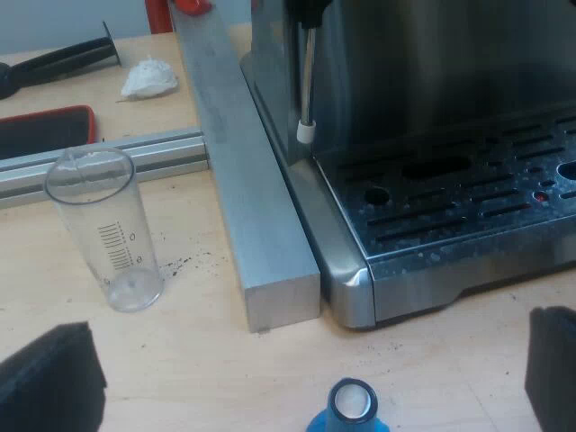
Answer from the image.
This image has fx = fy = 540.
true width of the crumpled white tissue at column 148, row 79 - 5.3 cm
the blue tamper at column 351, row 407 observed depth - 27.8 cm
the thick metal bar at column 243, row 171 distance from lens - 42.1 cm
